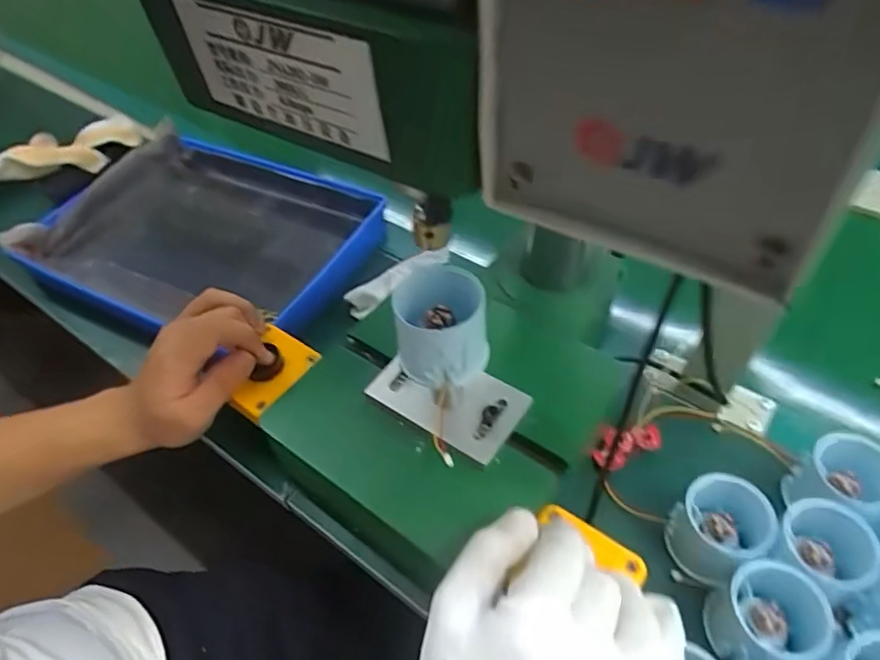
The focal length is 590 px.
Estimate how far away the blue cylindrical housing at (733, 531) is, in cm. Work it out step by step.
Opposite edges: (672, 559), (765, 495)
Actual size ≈ 7.3 cm
Apparent size = √((765 − 672)² + (559 − 495)²) = 113 px
Distance = focal length × actual size ÷ apparent size = 590 × 7.3 ÷ 113 = 38.1 cm
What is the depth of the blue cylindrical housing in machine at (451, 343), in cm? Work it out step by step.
Opposite edges: (433, 263), (434, 390)
Actual size ≈ 7.5 cm
Apparent size = √((434 − 433)² + (390 − 263)²) = 127 px
Distance = focal length × actual size ÷ apparent size = 590 × 7.5 ÷ 127 = 34.8 cm
